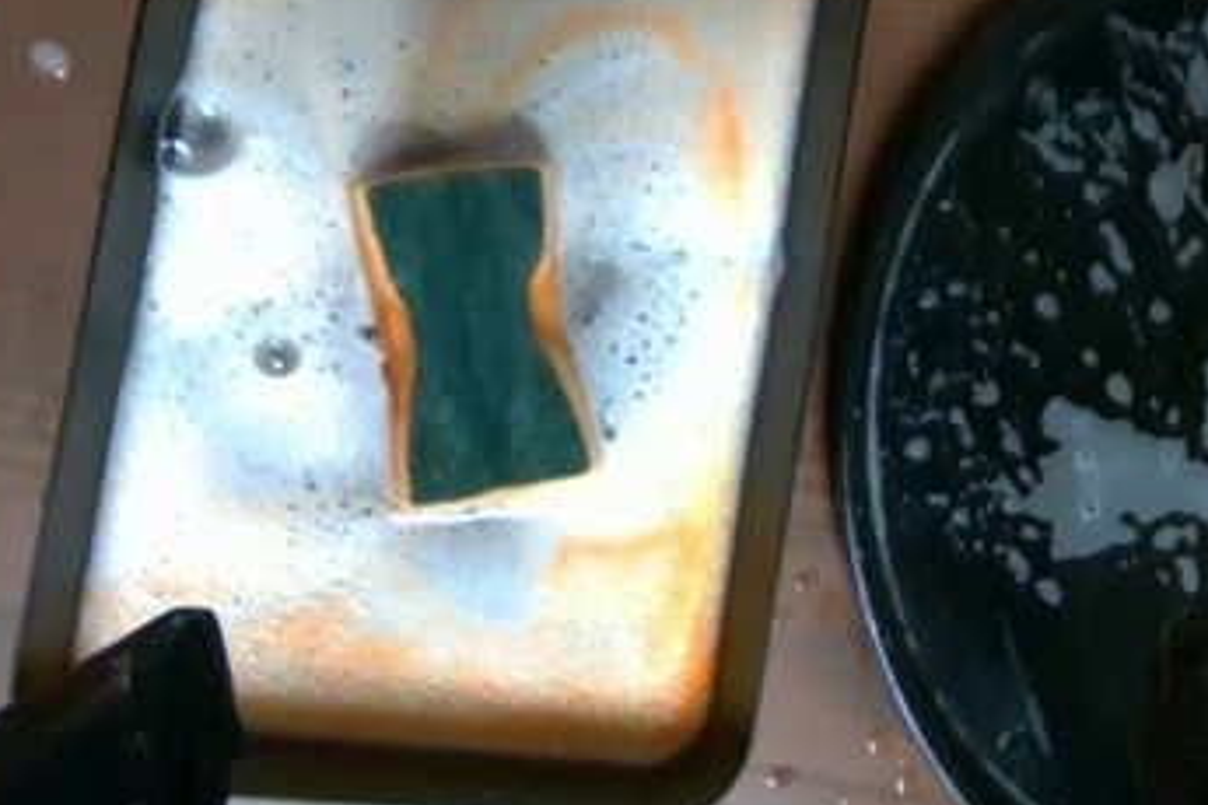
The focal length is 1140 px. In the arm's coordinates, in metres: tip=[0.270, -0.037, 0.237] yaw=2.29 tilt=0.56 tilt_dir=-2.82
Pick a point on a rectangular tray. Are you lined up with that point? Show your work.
Rectangular tray: pixel (831, 166)
Going straight down, the gripper lands at: (492, 437)
Error right in the picture ~ 0.102 m
Error up in the picture ~ 0.080 m
Picture right, in the arm's axes = (cos(yaw), sin(yaw)) = (cos(2.29), sin(2.29)) = (-0.659, 0.752)
Picture up, in the arm's axes = (-sin(yaw), cos(yaw)) = (-0.752, -0.659)
Move = error right * picture right + error up * picture up = 0.102 * (-0.659, 0.752) + 0.080 * (-0.752, -0.659) = (-0.127, 0.024) m
New position = tip + move = (0.270, -0.037) + (-0.127, 0.024) = (0.143, -0.013) m
Length of the move = sqrt((-0.127)**2 + 0.024**2) = 0.129 m
Lined up (within 0.02 m)? 0.129 >= 0.02, so no
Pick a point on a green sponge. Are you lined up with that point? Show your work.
Green sponge: pixel (477, 330)
Going straight down, the gripper lands at: (492, 437)
Error right in the picture ~ -0.005 m
Error up in the picture ~ 0.028 m
Picture right, in the arm's axes = (cos(yaw), sin(yaw)) = (cos(2.29), sin(2.29)) = (-0.659, 0.752)
Picture up, in the arm's axes = (-sin(yaw), cos(yaw)) = (-0.752, -0.659)
Move = error right * picture right + error up * picture up = -0.005 * (-0.659, 0.752) + 0.028 * (-0.752, -0.659) = (-0.018, -0.022) m
New position = tip + move = (0.270, -0.037) + (-0.018, -0.022) = (0.252, -0.059) m
Length of the move = sqrt((-0.018)**2 + (-0.022)**2) = 0.028 m
Lined up (within 0.02 m)? 0.028 >= 0.02, so no
